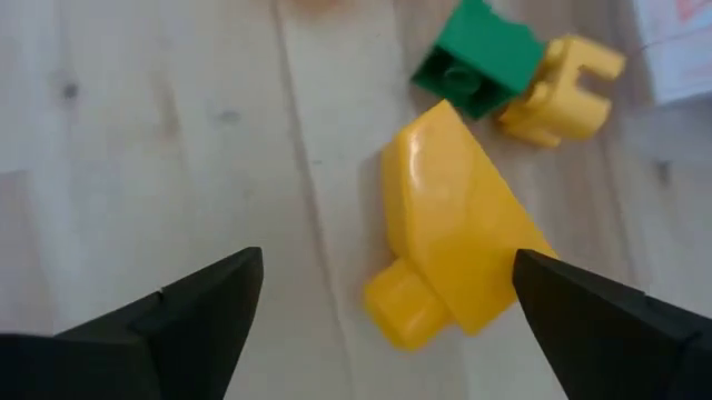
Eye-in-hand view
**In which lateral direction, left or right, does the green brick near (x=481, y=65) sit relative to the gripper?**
Right

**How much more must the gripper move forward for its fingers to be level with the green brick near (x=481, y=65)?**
22 mm

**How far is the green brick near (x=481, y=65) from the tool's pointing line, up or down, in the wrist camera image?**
56 mm up

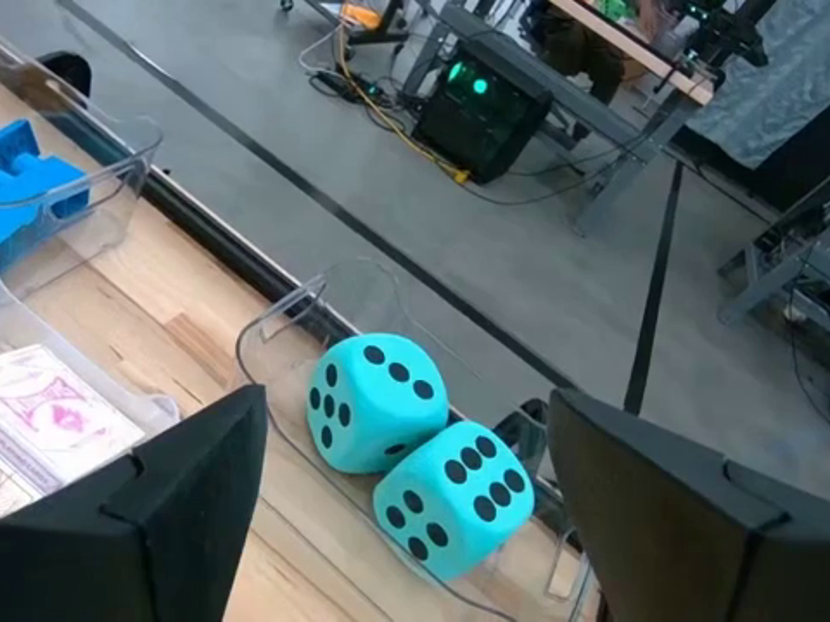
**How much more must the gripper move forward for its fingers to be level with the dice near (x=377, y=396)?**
245 mm

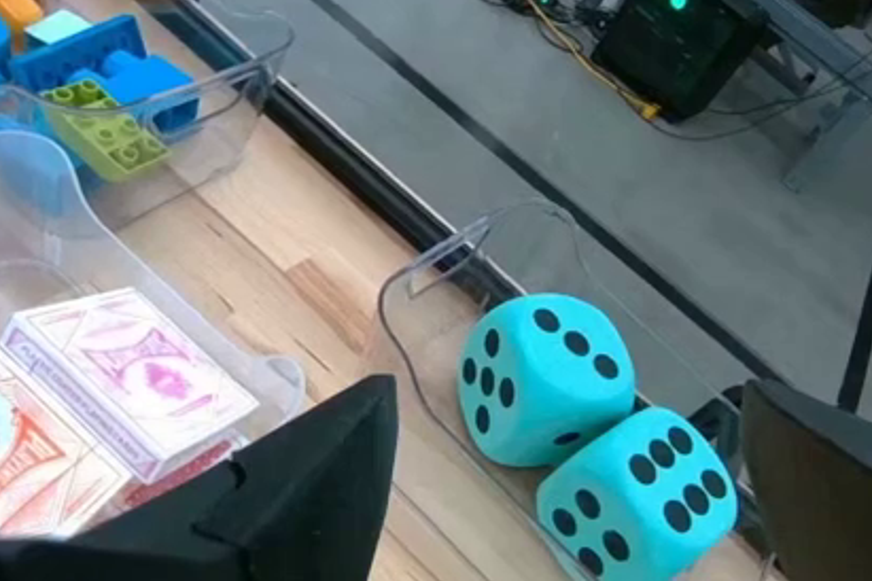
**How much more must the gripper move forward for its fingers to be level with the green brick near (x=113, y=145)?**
288 mm

